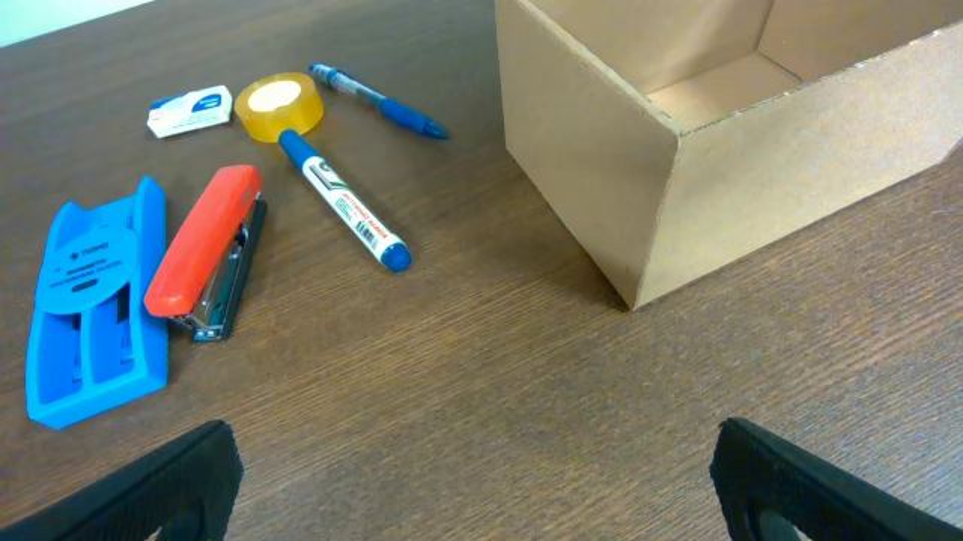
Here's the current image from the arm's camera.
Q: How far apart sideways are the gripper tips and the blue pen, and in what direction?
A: 2.8 inches left
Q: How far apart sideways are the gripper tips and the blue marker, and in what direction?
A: 3.0 inches left
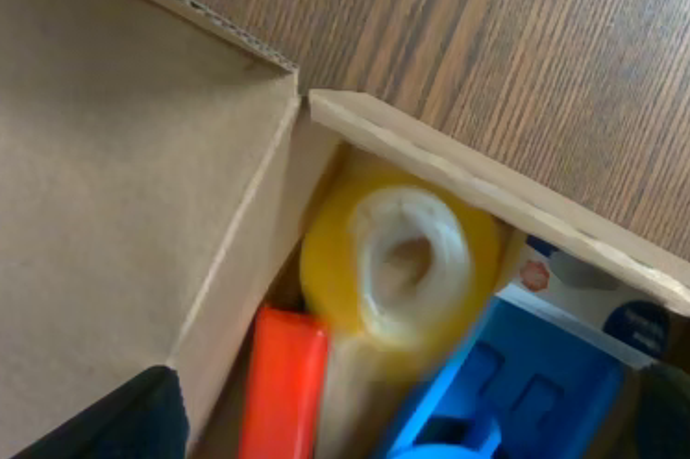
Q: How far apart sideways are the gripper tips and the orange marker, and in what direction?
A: 1.6 inches left
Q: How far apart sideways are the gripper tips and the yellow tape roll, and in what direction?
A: 0.2 inches left
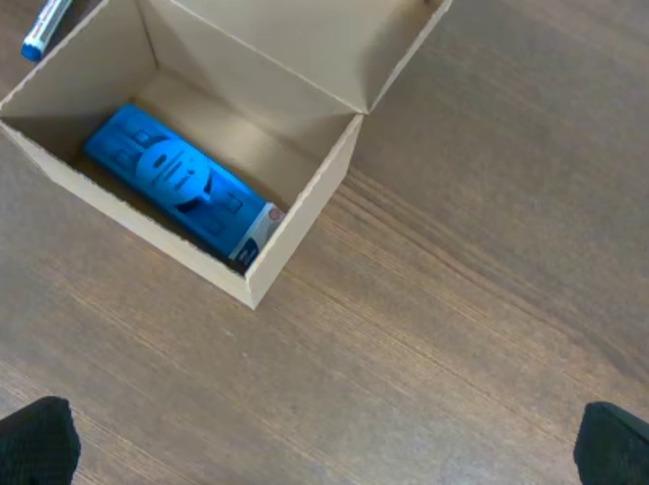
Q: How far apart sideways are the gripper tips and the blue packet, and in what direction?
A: 4.6 inches left
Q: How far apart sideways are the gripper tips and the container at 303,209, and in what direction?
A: 0.7 inches left
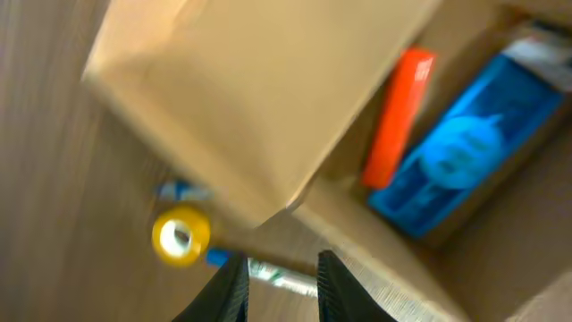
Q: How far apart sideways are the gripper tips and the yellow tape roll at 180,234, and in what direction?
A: 4.1 inches left
